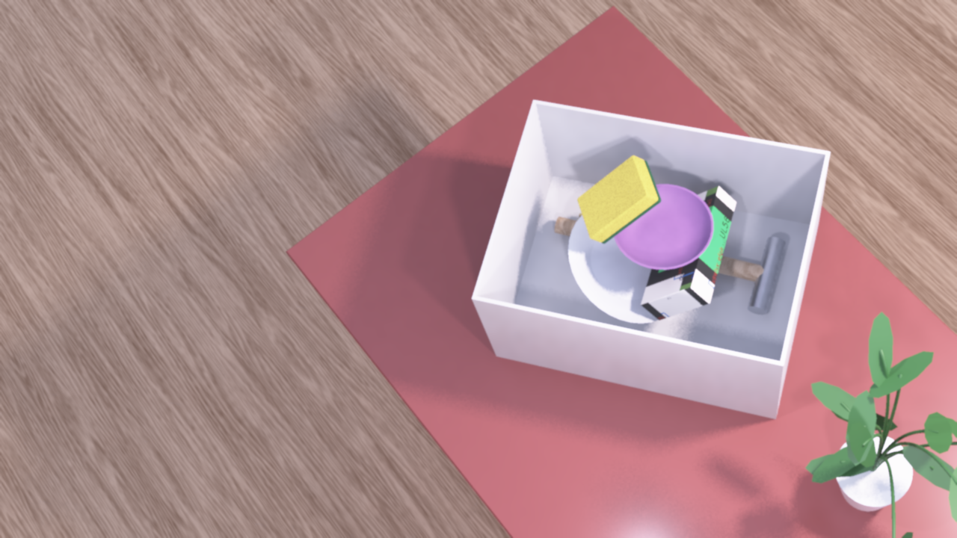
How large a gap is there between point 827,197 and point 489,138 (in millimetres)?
965

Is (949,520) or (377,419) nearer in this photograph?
(949,520)

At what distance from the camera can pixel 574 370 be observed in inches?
75.37

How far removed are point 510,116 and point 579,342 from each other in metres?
0.466

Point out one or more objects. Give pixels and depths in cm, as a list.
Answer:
- bowl (669,231): 186.4 cm

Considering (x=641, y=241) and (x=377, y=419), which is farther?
(x=377, y=419)

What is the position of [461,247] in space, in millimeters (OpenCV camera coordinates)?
(-25, -32, 2036)

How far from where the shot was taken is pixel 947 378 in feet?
6.052

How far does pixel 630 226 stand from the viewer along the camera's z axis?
6.138 feet

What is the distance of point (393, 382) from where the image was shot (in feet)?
6.457

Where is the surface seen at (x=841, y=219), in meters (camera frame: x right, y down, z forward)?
(0.731, -0.100, 2.750)

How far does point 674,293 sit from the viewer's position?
181.6 cm

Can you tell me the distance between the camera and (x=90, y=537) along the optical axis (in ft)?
8.964

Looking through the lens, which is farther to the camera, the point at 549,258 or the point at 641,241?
the point at 549,258

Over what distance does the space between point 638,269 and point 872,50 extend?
48.54 inches

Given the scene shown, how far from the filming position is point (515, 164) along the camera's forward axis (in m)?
1.828

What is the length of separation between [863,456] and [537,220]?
67.3 centimetres

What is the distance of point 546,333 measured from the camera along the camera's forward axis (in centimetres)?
180.2
